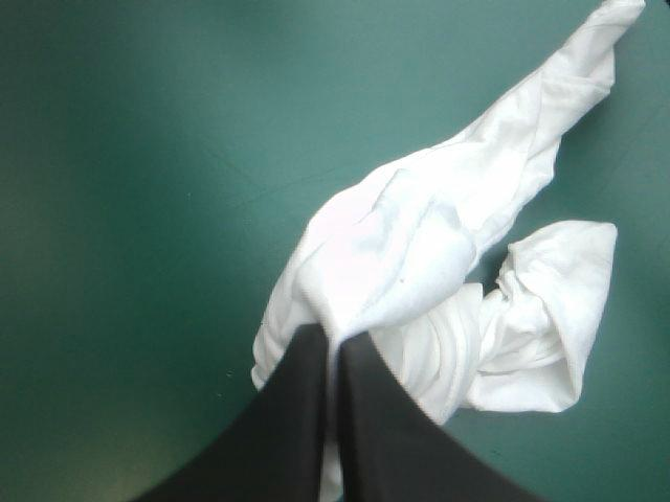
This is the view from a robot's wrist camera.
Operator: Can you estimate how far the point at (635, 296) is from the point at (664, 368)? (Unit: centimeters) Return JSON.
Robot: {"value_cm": 4.7}
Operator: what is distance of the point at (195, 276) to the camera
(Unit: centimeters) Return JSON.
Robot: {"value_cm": 35.3}
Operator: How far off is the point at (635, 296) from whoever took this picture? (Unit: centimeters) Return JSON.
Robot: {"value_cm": 33.5}
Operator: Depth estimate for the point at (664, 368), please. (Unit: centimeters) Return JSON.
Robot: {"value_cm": 32.7}
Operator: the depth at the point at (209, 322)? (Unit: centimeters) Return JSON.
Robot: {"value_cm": 34.7}
